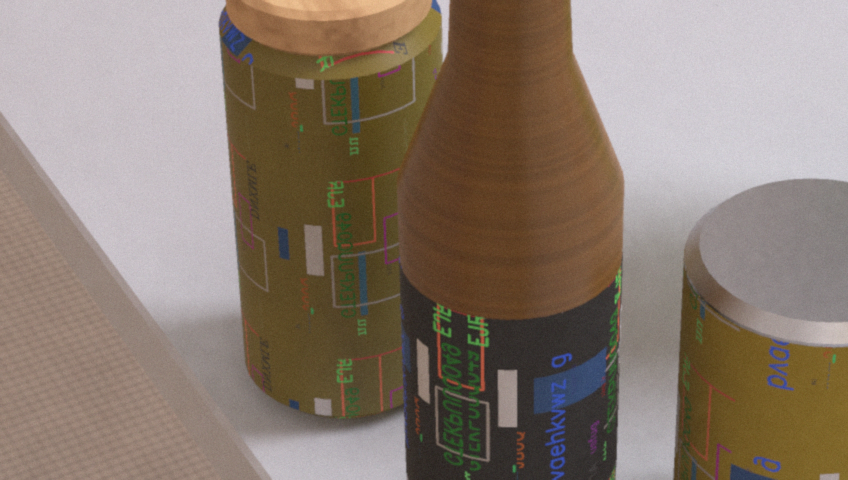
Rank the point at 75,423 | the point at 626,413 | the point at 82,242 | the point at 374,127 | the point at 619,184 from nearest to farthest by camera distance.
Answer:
the point at 619,184 → the point at 374,127 → the point at 626,413 → the point at 82,242 → the point at 75,423

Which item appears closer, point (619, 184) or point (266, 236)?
point (619, 184)

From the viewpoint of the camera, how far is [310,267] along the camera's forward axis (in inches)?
30.66

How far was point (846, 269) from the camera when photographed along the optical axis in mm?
695

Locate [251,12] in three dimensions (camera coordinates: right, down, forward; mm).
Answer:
(-49, -65, 738)

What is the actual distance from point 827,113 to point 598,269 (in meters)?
0.303

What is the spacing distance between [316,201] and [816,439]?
16.6 centimetres

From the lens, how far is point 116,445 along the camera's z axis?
2.060 metres

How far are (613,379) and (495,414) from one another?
0.122ft

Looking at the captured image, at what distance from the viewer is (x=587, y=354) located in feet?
2.259

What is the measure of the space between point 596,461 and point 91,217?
26.5 centimetres

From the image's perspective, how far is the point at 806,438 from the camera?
2.281 ft

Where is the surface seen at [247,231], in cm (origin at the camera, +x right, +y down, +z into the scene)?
(-5.4, -0.3, 78.8)

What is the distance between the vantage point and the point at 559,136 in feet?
2.145

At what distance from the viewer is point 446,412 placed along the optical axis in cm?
69.8

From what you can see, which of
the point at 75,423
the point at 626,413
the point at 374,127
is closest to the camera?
the point at 374,127

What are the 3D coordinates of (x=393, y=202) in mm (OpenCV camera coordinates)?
(-9, -11, 770)

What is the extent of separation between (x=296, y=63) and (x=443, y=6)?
289mm

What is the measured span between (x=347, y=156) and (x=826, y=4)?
1.070 ft

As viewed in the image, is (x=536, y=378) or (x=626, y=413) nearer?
(x=536, y=378)

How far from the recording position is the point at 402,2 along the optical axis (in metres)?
0.737

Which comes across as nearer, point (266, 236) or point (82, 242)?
point (266, 236)

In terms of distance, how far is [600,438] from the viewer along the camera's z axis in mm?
712
